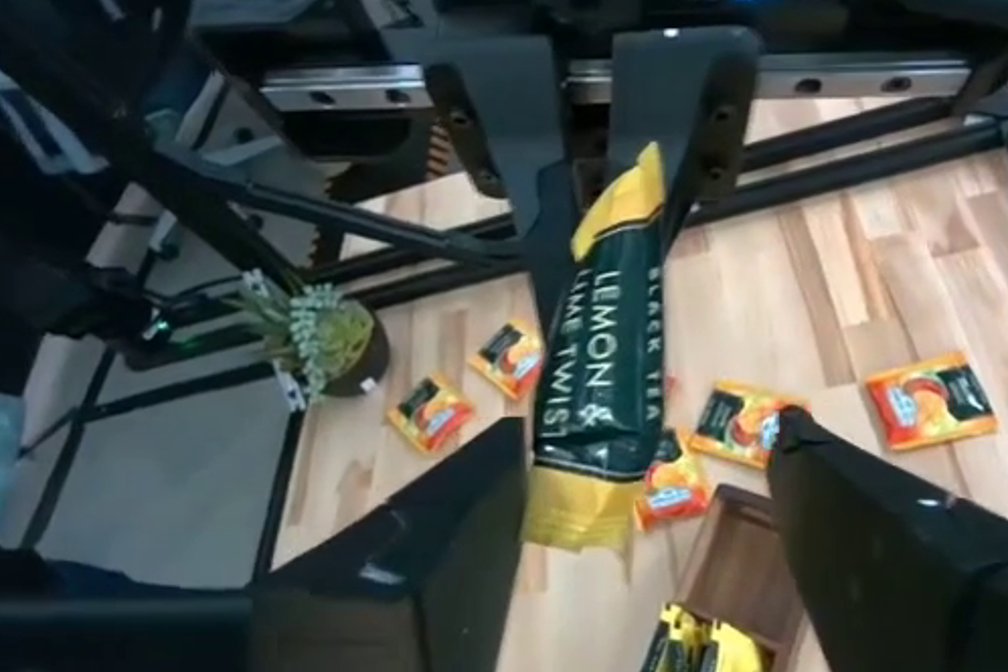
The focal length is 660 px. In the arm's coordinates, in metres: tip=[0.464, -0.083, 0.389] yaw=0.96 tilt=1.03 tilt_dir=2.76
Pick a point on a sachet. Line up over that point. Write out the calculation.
Sachet: at (592, 375)
Spot straight below the gripper: (661, 451)
Gap right in the image ~ -0.009 m
Gap up in the image ~ 0.013 m
Image right, in the arm's axes = (cos(yaw), sin(yaw)) = (cos(0.96), sin(0.96)) = (0.574, 0.819)
Image up, in the arm's axes = (-sin(yaw), cos(yaw)) = (-0.819, 0.574)
Move = gap right * image right + gap up * image up = -0.009 * (0.574, 0.819) + 0.013 * (-0.819, 0.574) = (-0.016, 0.000) m
Goal = tip + move = (0.464, -0.083) + (-0.016, 0.000) = (0.448, -0.083) m
Distance to move = sqrt((-0.016)**2 + 0.000**2) = 0.016 m
Lined up before moving (within 0.02 m)? 0.016 < 0.02, so yes
